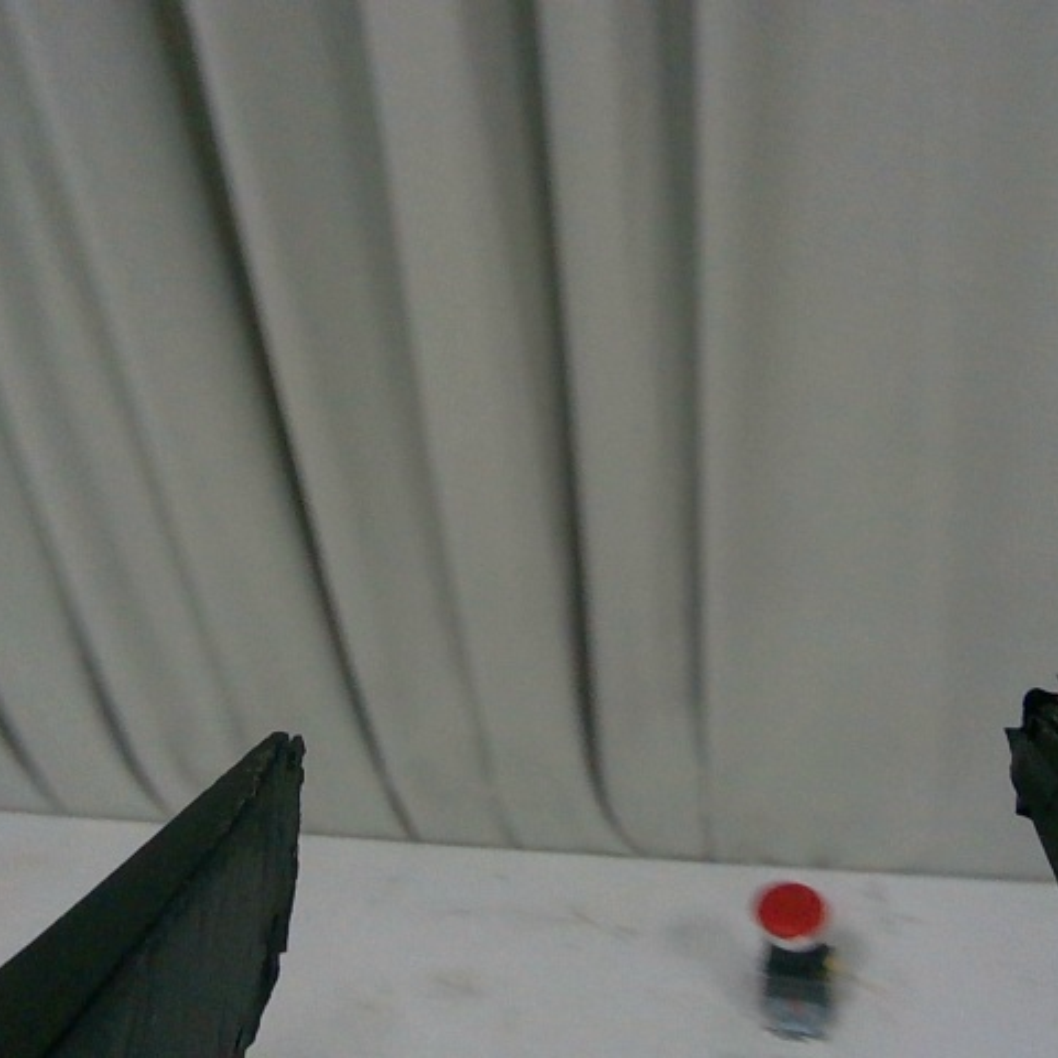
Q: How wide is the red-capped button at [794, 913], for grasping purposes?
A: 3.6 cm.
